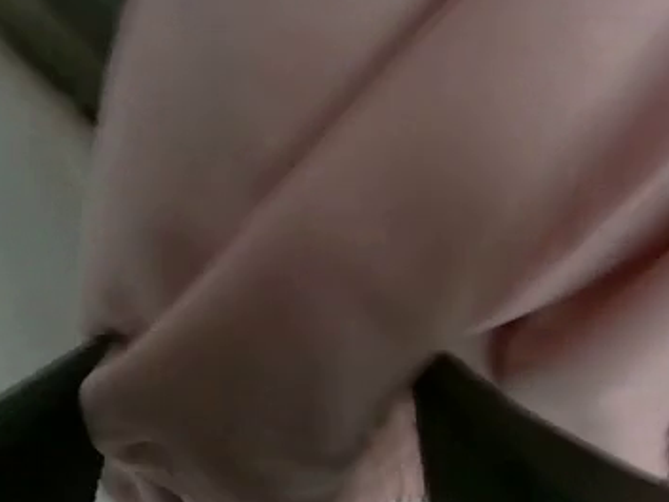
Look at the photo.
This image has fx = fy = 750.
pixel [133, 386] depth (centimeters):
12
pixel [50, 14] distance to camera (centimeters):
11
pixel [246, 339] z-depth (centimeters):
12
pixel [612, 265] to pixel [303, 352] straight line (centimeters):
7
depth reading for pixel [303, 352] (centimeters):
12
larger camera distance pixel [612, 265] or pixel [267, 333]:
pixel [612, 265]
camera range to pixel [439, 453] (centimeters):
13
